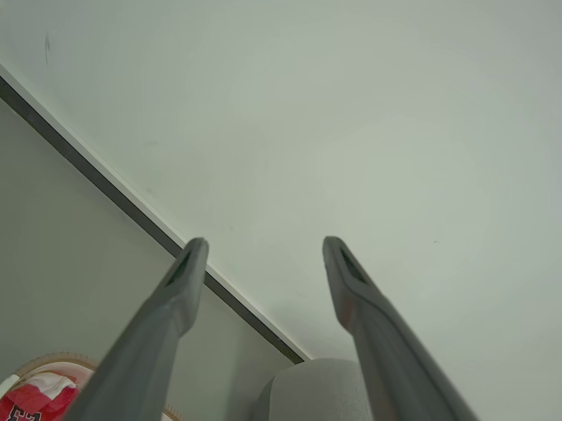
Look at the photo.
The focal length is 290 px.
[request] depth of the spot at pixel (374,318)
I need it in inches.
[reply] Approximately 2.9 inches.
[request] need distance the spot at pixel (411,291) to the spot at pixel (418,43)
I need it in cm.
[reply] Roughly 60.7 centimeters.
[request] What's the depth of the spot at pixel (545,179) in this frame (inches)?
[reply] The spot at pixel (545,179) sits about 25.1 inches away.
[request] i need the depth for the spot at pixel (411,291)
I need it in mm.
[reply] Its depth is about 811 millimeters.
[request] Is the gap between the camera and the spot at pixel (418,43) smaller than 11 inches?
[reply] No.
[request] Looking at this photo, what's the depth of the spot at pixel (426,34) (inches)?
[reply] Around 20.3 inches.
